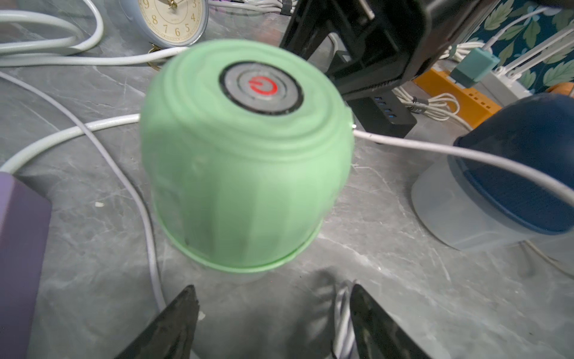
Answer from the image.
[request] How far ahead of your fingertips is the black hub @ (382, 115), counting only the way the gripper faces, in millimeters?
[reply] 188 mm.
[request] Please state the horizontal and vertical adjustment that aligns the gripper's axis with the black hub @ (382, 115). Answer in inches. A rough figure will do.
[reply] Right by 5 in and up by 2 in.
